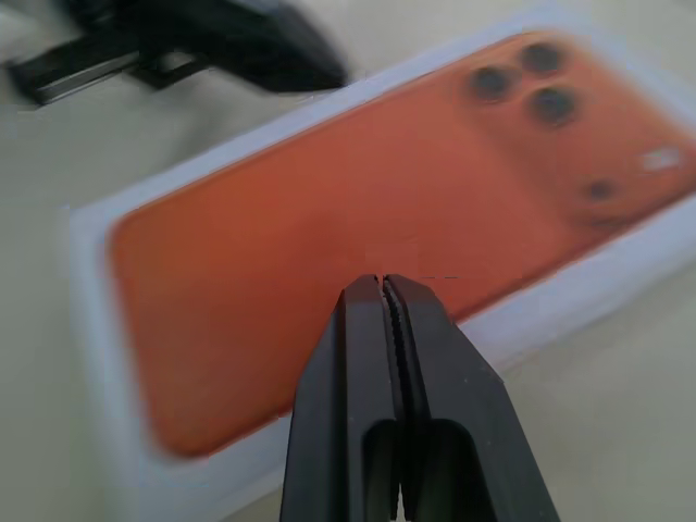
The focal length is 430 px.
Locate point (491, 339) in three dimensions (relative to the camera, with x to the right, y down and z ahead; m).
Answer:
(0.034, 0.018, 0.097)

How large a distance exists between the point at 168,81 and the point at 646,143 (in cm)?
16.9

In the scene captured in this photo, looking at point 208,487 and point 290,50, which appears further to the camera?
point 290,50

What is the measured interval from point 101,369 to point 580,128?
14.4cm

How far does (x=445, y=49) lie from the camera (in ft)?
0.47

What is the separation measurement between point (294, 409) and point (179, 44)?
0.14 metres

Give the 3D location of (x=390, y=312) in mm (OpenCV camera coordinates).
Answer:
(9, 10, 79)

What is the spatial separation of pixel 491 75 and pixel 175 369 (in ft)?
0.41

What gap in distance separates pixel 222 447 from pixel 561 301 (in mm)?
83

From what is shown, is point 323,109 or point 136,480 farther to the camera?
point 323,109

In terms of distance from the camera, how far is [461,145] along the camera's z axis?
0.12m

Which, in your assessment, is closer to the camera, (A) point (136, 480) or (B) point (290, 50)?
(A) point (136, 480)

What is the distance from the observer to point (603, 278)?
10.2 cm

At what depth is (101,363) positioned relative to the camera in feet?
0.34

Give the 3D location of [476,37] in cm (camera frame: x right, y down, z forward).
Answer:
(4.6, -7.6, 14.4)

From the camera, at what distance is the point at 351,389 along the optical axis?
6.1 centimetres

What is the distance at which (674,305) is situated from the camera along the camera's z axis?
0.390 ft

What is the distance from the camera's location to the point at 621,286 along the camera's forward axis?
10.3 cm

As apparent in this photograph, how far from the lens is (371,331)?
7.1cm

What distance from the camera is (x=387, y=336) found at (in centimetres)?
7.2

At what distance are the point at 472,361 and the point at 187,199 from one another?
0.10 meters
